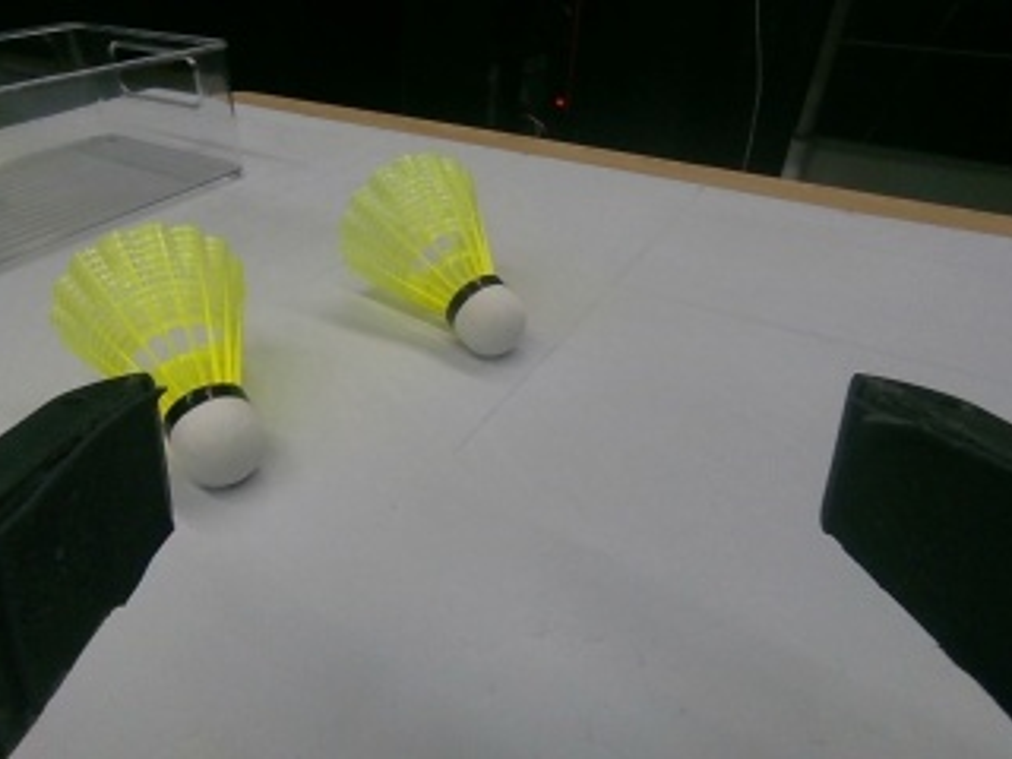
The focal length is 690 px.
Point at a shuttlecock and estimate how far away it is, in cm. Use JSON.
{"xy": [412, 229], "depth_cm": 26.1}
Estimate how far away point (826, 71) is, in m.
1.352
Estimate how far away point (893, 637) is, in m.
0.163
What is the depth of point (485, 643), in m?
0.162
